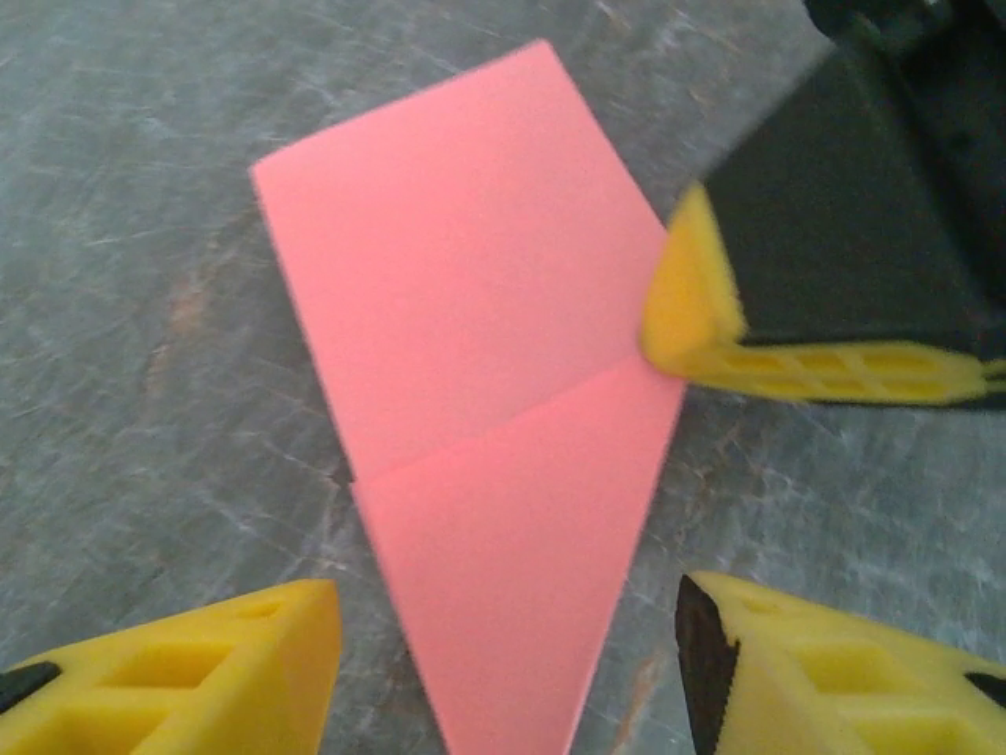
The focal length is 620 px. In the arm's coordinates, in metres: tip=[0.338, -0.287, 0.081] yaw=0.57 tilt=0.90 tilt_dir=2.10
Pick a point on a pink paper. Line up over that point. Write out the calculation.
Pink paper: at (466, 235)
Going straight down, the gripper lands at: (497, 630)
Offset right in the image: about -0.008 m
Offset up in the image: about 0.104 m
Image right, in the arm's axes = (cos(yaw), sin(yaw)) = (cos(0.57), sin(0.57)) = (0.842, 0.540)
Image up, in the arm's axes = (-sin(yaw), cos(yaw)) = (-0.540, 0.842)
Move = offset right * image right + offset up * image up = -0.008 * (0.842, 0.540) + 0.104 * (-0.540, 0.842) = (-0.063, 0.083) m
New position = tip + move = (0.338, -0.287) + (-0.063, 0.083) = (0.275, -0.204) m
Length of the move = sqrt((-0.063)^2 + 0.083^2) = 0.104 m
Lined up before the move (within 0.02 m)? 0.104 >= 0.02, so no
